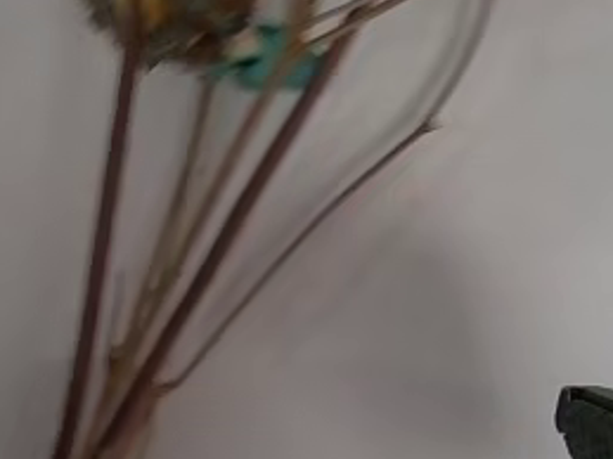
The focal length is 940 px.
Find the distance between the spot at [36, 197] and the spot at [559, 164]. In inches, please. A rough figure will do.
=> 3 in
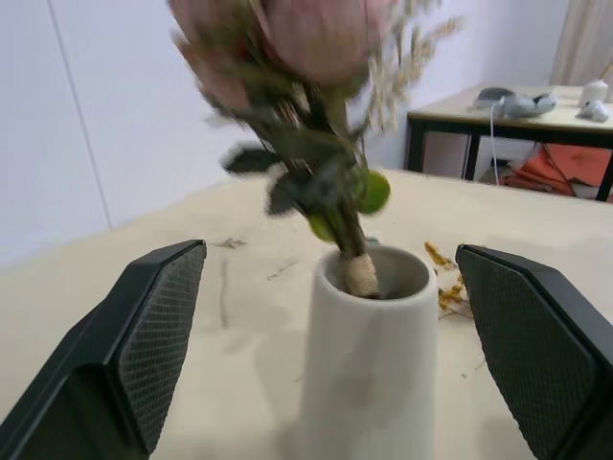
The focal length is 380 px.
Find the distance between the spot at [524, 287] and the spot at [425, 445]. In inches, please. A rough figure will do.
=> 6 in
